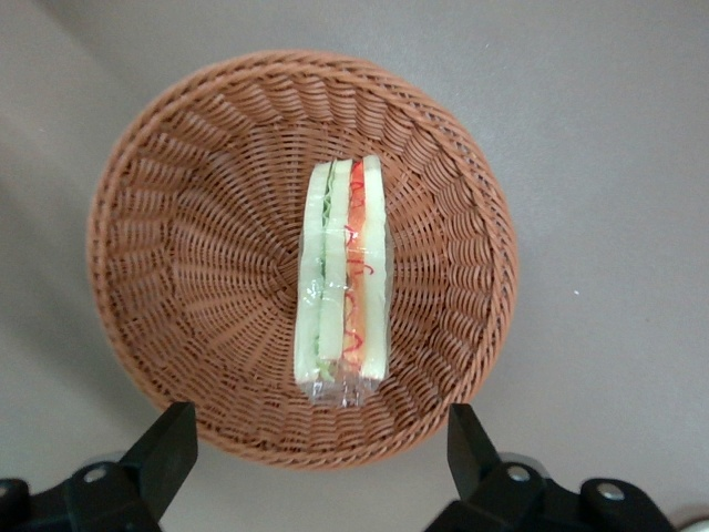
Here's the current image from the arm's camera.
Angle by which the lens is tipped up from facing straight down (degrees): 15
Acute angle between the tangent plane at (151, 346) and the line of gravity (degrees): 32
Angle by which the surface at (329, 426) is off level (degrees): 61
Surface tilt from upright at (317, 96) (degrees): 30
